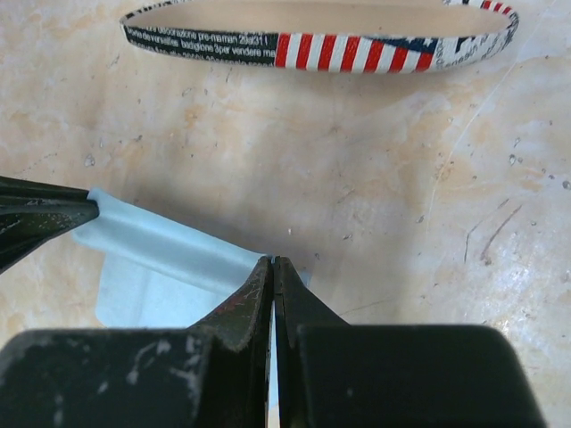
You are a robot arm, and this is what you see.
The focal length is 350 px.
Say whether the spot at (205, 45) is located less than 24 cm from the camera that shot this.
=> Yes
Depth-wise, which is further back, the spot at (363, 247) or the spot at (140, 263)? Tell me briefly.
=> The spot at (140, 263), by depth.
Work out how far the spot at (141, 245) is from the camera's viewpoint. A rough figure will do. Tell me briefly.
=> 19 cm or so.
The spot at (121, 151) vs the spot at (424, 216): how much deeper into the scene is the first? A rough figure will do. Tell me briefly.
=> Around 6 cm deeper.
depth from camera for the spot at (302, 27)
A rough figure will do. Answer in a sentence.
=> The spot at (302, 27) sits about 17 cm away.
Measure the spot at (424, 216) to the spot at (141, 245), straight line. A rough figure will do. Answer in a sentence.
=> It comes to 15 cm.
